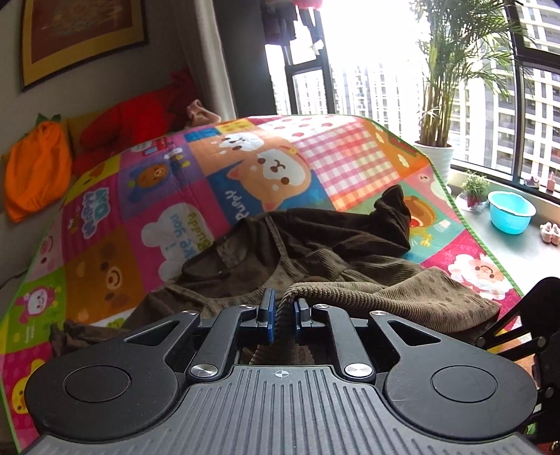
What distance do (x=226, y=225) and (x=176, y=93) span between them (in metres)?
0.689

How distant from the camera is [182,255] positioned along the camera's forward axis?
0.477 m

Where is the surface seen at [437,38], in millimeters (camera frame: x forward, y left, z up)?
(1114, -1040, 1293)

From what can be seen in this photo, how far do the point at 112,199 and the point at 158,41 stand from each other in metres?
0.998

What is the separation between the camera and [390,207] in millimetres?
461

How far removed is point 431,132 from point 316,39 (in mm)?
1702

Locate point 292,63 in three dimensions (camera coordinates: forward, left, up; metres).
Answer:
(2.803, -0.175, 2.156)

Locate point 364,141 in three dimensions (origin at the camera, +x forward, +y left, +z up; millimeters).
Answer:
(588, -208, 229)

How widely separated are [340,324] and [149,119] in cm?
97.2

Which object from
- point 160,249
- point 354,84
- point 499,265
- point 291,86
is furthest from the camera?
point 291,86

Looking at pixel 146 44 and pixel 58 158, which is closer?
pixel 58 158

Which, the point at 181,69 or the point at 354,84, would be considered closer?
the point at 181,69

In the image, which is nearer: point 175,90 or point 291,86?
point 175,90

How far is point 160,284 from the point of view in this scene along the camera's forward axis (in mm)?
449

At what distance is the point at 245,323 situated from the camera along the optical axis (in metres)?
0.097

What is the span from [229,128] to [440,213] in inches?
23.34

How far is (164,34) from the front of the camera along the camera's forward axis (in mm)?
938

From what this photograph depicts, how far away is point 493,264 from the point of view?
35.3 centimetres

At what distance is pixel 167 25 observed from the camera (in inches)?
36.23

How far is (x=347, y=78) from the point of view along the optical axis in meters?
2.424

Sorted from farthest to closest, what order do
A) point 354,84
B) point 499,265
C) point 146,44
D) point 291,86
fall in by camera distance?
point 291,86
point 354,84
point 146,44
point 499,265

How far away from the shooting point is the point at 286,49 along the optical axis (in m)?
2.697

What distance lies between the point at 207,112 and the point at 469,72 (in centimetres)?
169.8
